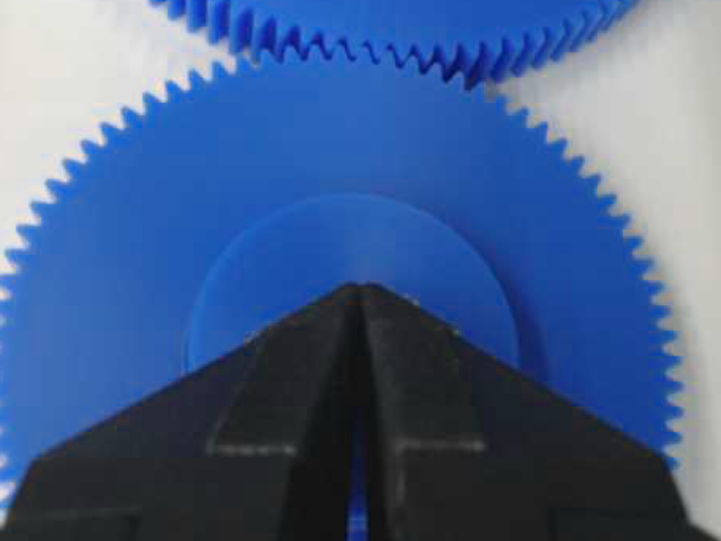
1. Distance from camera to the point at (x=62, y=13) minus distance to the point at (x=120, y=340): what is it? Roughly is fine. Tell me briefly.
About 3 cm further away.
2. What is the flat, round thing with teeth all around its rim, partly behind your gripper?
It is a gear.
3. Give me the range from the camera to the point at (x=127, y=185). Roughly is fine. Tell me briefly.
The camera is 18 cm from the point at (x=127, y=185).
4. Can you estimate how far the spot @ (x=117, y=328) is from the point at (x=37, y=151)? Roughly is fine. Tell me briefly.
Estimated: 5 cm.
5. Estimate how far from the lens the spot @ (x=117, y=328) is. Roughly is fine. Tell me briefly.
Somewhere near 17 cm.
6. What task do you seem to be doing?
Assembling or handling meshing gears
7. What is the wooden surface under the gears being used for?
The surface under the gears doesn't look wooden; it is plain and whitish.
